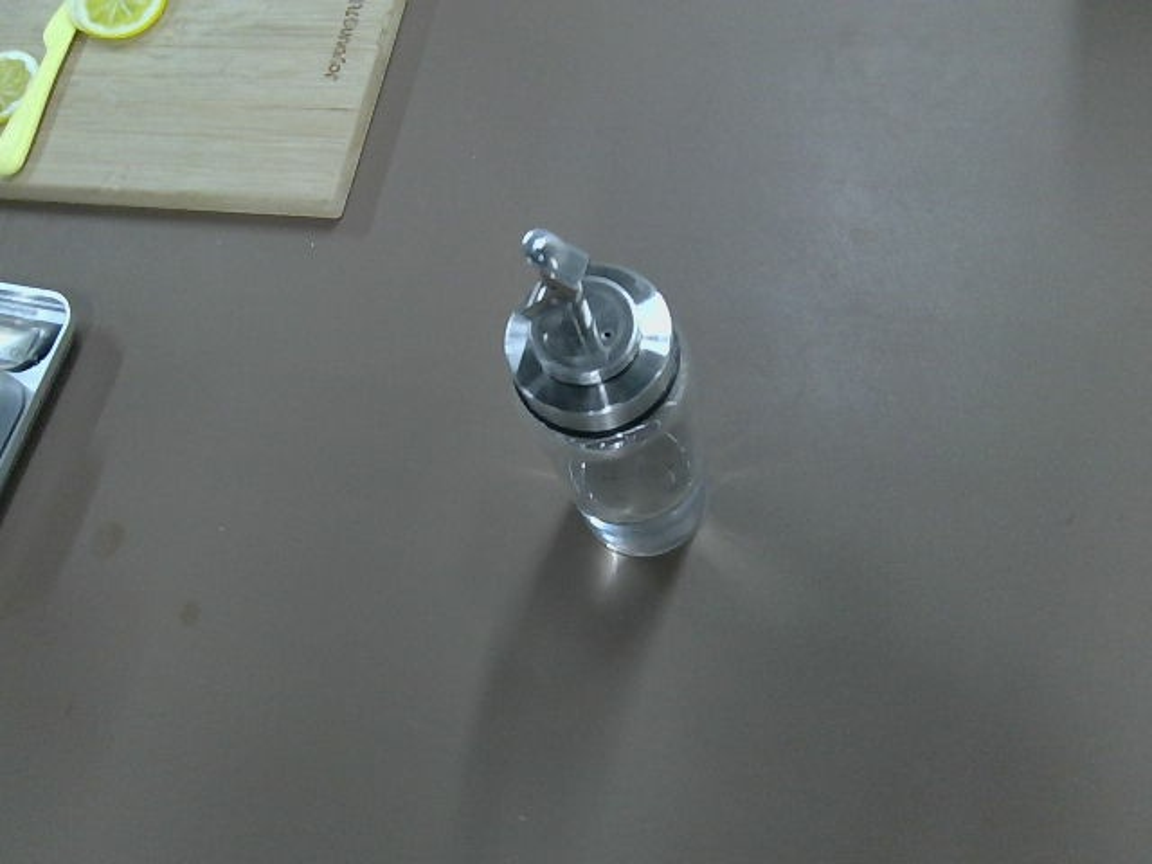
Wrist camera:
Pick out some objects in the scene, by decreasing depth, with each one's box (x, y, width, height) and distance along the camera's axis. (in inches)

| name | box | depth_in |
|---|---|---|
| lemon slice | [0, 50, 38, 72] | 21.4 |
| yellow knife | [0, 0, 77, 176] | 20.4 |
| wooden cutting board | [0, 0, 405, 218] | 19.6 |
| silver metal tray | [0, 283, 74, 207] | 18.3 |
| glass oil dispenser bottle | [504, 230, 202, 326] | 9.4 |

